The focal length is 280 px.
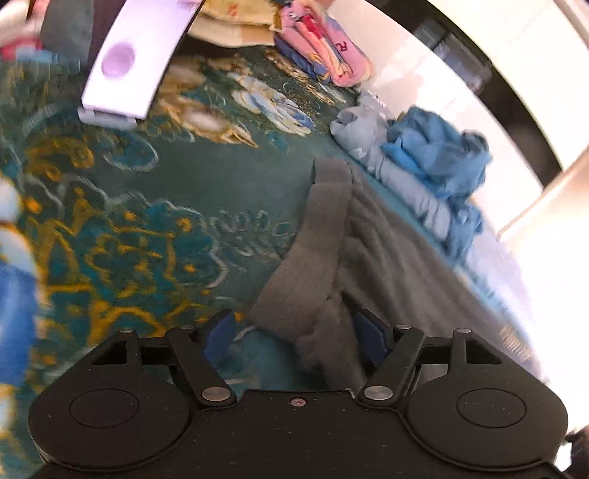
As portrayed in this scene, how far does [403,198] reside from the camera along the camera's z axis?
0.53 meters

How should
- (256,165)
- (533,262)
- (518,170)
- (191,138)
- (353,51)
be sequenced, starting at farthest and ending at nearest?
(533,262) → (518,170) → (353,51) → (256,165) → (191,138)

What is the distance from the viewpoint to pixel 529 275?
2243mm

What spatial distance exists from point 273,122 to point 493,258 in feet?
2.27

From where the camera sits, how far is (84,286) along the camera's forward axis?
113 mm

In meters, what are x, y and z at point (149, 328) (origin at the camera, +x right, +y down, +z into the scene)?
(-0.075, 0.046, 0.124)

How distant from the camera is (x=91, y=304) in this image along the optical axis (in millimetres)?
111

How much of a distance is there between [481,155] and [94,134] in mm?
539

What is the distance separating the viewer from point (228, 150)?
29.0 cm

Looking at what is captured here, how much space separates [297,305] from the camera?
173mm

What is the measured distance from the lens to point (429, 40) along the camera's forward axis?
3.05 m

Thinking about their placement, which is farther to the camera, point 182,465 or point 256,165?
point 256,165

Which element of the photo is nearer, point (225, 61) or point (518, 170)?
point (225, 61)

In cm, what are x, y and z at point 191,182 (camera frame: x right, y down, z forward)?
(-8.7, -4.9, 22.1)

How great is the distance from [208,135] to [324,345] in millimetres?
249

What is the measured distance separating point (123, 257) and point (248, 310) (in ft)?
0.28

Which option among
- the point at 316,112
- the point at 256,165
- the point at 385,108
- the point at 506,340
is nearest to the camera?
the point at 256,165

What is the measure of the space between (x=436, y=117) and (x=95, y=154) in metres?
0.54

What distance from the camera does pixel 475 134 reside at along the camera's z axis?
1.370ft

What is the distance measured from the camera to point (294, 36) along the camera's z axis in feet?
2.67

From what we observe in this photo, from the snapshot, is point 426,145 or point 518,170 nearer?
point 426,145

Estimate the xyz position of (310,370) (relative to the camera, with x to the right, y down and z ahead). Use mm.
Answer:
(9, 80, 156)

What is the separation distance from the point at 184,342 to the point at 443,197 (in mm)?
546
